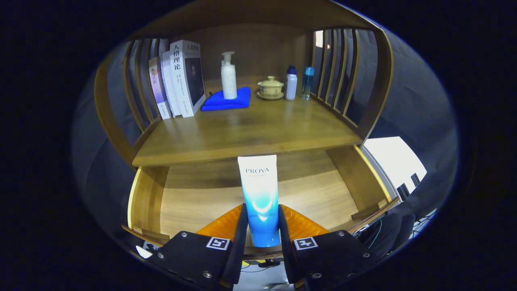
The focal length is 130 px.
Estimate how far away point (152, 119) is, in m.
0.266
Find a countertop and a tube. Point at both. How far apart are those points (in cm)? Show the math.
Countertop: pixel (242, 133), depth ~ 26.2 cm
Tube: pixel (259, 194), depth ~ 12.2 cm
Difference across the image ~ 9.5 cm
Depth difference = 26.2 - 12.2 = 14.0 cm
Total distance = sqrt(difference across the image**2 + depth difference**2) = sqrt(9.5**2 + 14.0**2) = 16.9 cm
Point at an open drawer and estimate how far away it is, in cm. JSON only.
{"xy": [190, 198], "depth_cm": 26.4}
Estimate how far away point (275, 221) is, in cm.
11.6
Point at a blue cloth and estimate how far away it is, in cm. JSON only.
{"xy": [226, 101], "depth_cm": 33.8}
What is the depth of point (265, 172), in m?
0.123
